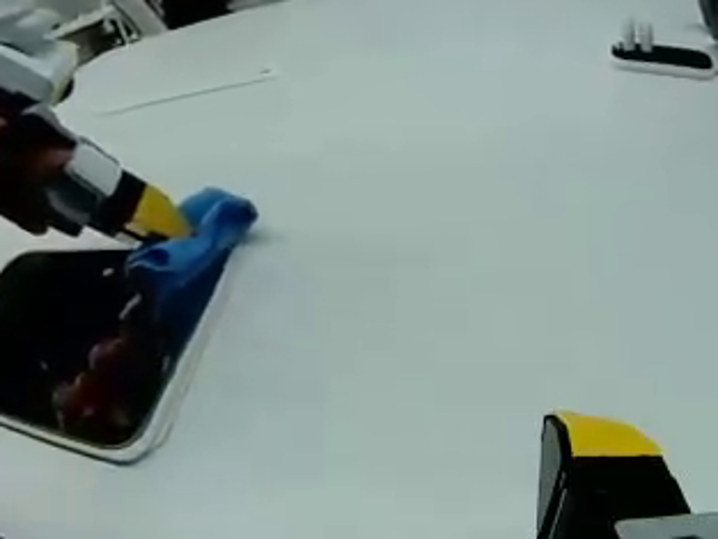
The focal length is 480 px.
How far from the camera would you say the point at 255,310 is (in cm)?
26.5

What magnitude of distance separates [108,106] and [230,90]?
23.2 centimetres

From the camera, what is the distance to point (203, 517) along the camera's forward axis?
6.92 inches

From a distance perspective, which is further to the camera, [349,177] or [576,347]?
[349,177]

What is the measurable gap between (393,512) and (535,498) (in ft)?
0.182

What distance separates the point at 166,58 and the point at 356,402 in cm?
83.6

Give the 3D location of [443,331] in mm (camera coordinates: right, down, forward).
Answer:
(42, 31, 236)

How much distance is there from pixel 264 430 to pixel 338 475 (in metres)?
0.042

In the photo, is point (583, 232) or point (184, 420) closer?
point (184, 420)

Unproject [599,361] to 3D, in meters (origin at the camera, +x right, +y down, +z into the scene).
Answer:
(0.114, 0.045, 0.204)

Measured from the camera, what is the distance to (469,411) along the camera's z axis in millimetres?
200

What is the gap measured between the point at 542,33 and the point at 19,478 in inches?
26.21

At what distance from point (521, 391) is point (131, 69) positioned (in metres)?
0.896

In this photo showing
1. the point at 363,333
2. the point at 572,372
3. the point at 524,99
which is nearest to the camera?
the point at 572,372

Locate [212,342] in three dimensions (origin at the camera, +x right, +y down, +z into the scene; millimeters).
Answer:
(-77, 41, 251)

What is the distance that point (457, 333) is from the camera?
233 millimetres

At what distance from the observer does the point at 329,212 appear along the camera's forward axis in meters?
0.325

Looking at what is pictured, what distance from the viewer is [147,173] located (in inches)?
16.70

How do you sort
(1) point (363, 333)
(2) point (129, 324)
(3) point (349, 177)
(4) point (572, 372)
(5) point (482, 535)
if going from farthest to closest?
(3) point (349, 177) > (2) point (129, 324) > (1) point (363, 333) > (4) point (572, 372) > (5) point (482, 535)

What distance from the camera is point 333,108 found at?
45.6 cm

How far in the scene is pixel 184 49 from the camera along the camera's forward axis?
825 millimetres

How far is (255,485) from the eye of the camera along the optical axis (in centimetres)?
18.6

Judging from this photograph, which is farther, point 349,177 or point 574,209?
point 349,177
